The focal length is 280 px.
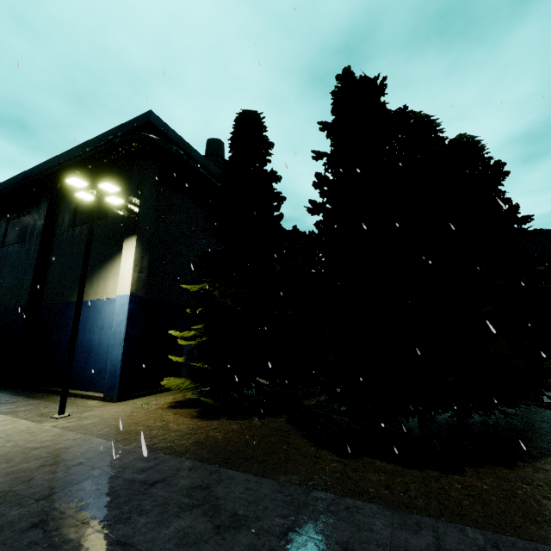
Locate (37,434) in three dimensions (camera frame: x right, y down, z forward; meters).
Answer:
(-7.20, 4.80, 8.33)

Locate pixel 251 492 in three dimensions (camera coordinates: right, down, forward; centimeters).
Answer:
(-45, 409, 520)

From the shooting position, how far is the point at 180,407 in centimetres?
1218

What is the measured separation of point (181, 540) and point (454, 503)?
190 inches

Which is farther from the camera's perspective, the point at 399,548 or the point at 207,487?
the point at 207,487

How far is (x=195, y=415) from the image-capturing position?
10953 millimetres

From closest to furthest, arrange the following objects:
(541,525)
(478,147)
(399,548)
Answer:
1. (399,548)
2. (541,525)
3. (478,147)

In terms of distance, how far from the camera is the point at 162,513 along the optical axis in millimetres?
4562

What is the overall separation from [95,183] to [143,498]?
19919 mm

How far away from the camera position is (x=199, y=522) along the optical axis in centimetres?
435

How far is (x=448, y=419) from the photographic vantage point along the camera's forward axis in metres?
10.4

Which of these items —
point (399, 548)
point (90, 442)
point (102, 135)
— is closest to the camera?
point (399, 548)

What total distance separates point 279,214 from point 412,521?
1309 centimetres

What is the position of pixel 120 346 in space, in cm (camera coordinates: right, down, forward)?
(-778, 355, 1379)

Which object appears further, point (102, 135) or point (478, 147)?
point (102, 135)

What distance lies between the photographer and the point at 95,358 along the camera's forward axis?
15.2 metres

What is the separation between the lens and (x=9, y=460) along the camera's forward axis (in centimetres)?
656

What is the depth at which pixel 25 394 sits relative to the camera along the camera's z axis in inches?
594

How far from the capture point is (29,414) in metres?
11.2

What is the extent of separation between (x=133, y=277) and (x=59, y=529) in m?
11.9

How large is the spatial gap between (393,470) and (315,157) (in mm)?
11997

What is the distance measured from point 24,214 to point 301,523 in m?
29.3
